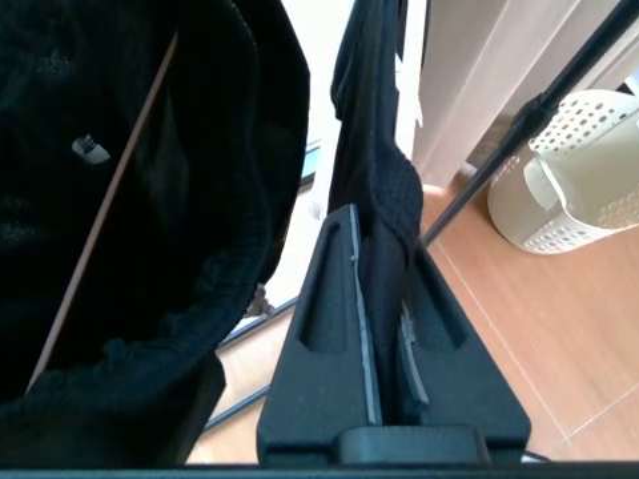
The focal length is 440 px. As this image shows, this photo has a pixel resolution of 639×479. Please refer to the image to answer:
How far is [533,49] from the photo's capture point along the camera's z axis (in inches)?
27.93

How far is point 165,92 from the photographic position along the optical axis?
24.7 centimetres

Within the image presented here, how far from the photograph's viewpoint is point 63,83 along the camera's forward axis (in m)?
0.191

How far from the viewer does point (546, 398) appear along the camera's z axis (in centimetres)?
112.9

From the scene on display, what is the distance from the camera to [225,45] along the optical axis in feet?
0.726

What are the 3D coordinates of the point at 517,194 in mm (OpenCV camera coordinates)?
(504, -114, 1082)

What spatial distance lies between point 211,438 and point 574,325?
103.0 cm

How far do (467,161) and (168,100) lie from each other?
1163 mm

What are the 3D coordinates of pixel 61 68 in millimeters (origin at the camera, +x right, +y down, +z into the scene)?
(-110, -73, 188)

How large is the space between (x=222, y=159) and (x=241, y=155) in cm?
1.3

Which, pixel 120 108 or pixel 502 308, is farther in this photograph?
pixel 502 308

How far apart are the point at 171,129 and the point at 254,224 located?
0.252ft

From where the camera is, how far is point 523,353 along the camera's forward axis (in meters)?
1.169

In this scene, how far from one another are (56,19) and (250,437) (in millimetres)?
1072

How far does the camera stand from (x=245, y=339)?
116.7 cm

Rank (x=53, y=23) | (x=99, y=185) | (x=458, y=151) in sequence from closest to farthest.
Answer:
(x=53, y=23)
(x=99, y=185)
(x=458, y=151)

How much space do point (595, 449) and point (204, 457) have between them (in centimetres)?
99.6

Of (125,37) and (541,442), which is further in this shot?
(541,442)

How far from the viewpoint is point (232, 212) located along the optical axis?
0.249m

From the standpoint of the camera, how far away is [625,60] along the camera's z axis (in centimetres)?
98.8

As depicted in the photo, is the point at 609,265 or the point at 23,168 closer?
the point at 23,168

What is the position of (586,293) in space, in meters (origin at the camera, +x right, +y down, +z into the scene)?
(0.779, 0.157, 1.226)

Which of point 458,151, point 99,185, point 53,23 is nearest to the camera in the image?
point 53,23
